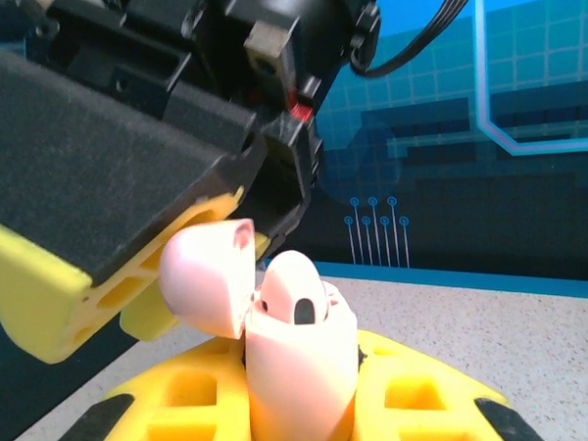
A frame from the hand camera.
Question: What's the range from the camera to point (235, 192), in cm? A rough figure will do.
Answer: 9 centimetres.

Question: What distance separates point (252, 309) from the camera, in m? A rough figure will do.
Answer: 0.07 metres.

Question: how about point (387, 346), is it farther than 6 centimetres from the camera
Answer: Yep.

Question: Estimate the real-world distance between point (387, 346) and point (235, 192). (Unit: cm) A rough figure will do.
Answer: 5 centimetres.

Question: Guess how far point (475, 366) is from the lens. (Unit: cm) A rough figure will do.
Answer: 46 centimetres.

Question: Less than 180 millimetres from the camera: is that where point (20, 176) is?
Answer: Yep.

